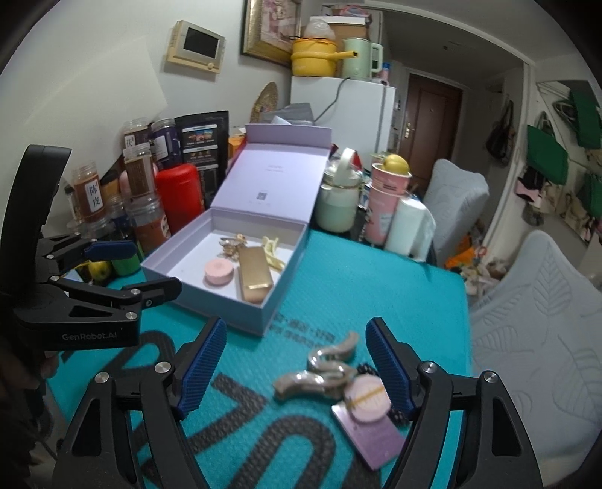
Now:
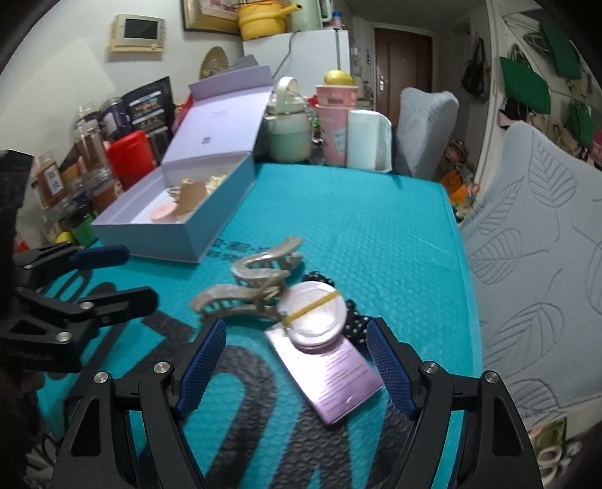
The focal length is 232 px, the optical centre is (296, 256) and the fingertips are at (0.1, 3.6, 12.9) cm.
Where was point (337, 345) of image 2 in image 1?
[383, 421]
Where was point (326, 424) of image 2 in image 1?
[371, 469]
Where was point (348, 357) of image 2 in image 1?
[388, 428]
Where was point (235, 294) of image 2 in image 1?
[313, 382]
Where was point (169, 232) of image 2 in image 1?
[237, 306]
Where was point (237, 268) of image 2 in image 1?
[313, 358]
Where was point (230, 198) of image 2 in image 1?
[289, 273]
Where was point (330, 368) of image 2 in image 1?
[376, 435]
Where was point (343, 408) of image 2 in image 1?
[382, 459]
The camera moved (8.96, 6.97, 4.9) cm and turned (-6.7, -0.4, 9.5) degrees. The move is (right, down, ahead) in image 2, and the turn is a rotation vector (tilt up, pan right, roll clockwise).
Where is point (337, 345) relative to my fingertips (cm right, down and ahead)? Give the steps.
Same point in image 1: (383, 421)
Lens distortion: too large to triangulate
Depth ≈ 16.2 cm
Right of the camera ≈ 3.1 cm
Down from the camera ≈ 6.6 cm
Offset = (right, down, depth) − fingertips = (3.1, 6.6, 16.2) − (0.1, 3.6, 12.9) = (3.0, 3.0, 3.3) cm
Would the fingertips close on that exact spot? no
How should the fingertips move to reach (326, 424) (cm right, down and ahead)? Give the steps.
Same point in image 1: (371, 469)
Lens distortion: too large to triangulate
Depth ≈ 12.1 cm
Right of the camera ≈ 2.0 cm
Down from the camera ≈ 10.9 cm
Offset = (right, down, depth) − fingertips = (2.0, 10.9, 12.1) − (0.1, 3.6, 12.9) = (1.9, 7.3, -0.8) cm
Would the fingertips close on that exact spot? no
